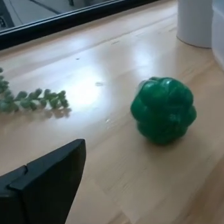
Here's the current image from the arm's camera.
what's the side-to-side gap from the fingers to the green pepper at (163,110)
Report lengths in meters. Right by 0.003 m.
In the picture from the camera on the wrist, what's the up/down difference between the green pepper at (163,110) and the gripper's direction line (meters)? Up by 0.010 m.
Report the distance the green pepper at (163,110) lies ahead of the fingertips along the gripper's heading. Report lengths in meters. 0.036 m.
